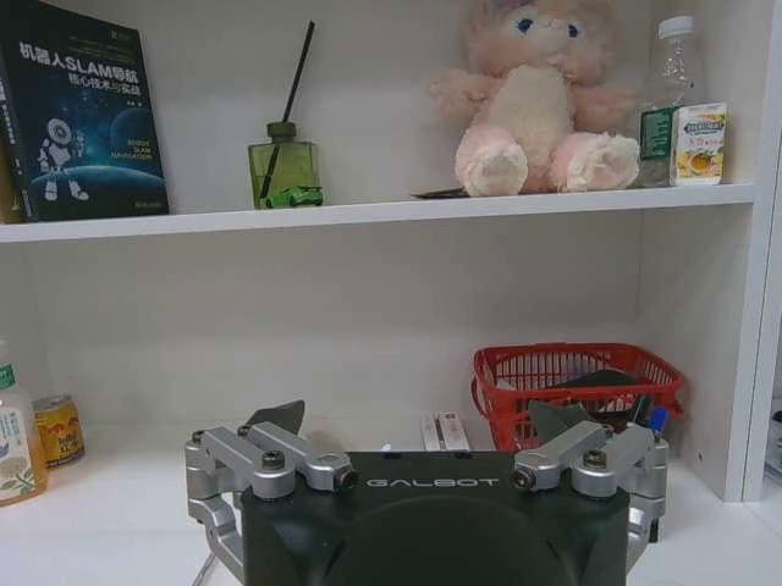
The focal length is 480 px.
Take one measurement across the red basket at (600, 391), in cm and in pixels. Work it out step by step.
Physical size ≈ 27.4 cm
Endpoints: (474, 401), (683, 385)
Apparent size = √((683 - 474)² + (401 - 385)²) = 210 px
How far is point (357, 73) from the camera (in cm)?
64.6
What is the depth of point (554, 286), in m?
0.69
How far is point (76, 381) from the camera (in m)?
0.76
